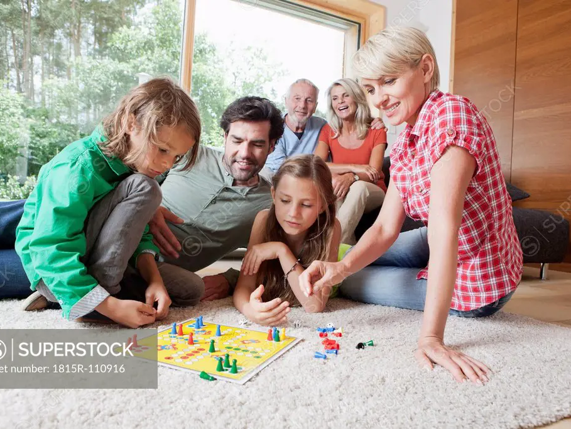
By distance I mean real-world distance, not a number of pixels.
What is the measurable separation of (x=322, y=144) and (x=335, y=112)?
199 mm

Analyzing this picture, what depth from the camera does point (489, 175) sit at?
103cm

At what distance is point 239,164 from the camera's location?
1.61 m

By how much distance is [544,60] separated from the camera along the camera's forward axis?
9.13 ft

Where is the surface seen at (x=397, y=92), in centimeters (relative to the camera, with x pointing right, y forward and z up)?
(26, 101, 28)

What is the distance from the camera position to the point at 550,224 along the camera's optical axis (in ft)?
7.80

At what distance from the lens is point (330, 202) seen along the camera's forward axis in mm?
1389

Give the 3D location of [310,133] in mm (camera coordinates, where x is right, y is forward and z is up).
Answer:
(152, 2655, 490)

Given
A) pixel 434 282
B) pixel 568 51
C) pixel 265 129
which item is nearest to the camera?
pixel 434 282

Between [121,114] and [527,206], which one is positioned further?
[527,206]

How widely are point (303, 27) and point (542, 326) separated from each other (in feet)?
10.6

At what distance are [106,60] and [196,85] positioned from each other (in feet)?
2.07

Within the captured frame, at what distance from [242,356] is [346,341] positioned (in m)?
0.27

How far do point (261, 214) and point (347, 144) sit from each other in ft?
4.04

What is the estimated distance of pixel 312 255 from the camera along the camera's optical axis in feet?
4.51

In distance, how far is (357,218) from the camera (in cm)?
195

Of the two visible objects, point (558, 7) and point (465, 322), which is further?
point (558, 7)

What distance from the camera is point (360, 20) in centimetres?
392

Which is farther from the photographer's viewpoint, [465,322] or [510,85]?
[510,85]

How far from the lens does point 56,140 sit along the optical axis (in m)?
2.87

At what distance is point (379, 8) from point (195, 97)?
6.19 ft

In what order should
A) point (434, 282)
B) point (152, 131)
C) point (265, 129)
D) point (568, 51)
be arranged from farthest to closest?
1. point (568, 51)
2. point (265, 129)
3. point (152, 131)
4. point (434, 282)

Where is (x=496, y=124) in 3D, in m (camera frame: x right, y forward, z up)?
(1.50, 3.11, 0.64)
